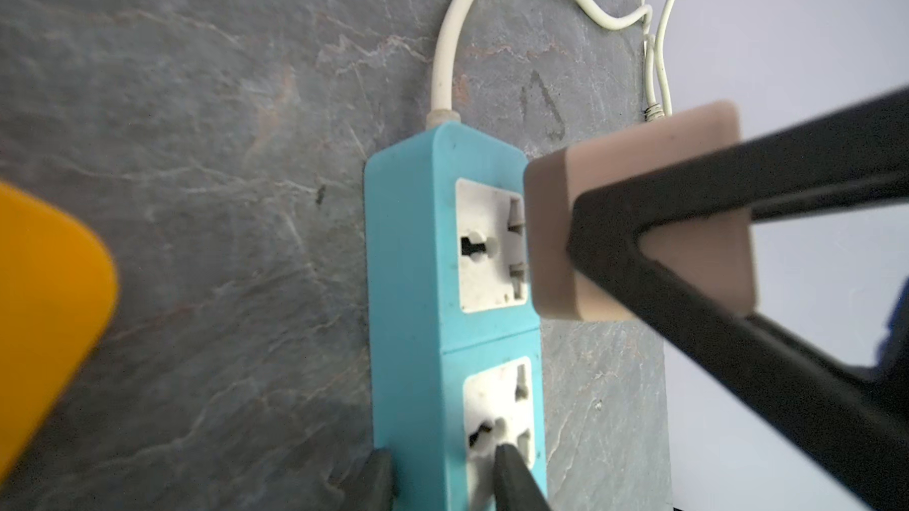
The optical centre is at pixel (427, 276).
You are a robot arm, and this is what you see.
What is the vector from the point where the gripper's fingertips close together to the blue power strip? Camera axes: x right, y down, z forward. Unit: centimetres.
Answer: (-0.4, -4.4, -0.5)
Could you estimate how far the pink plug is from the gripper's fingertips in each direction? Please give signed x, y, z in centimetres, where the axes are x right, y down, z forward.
Answer: (5.1, -7.5, -2.7)
Quick one: the socket relative to the gripper fingertips, in centimetres, axes x right, y down, z forward?
Answer: (1.7, -5.9, 0.5)
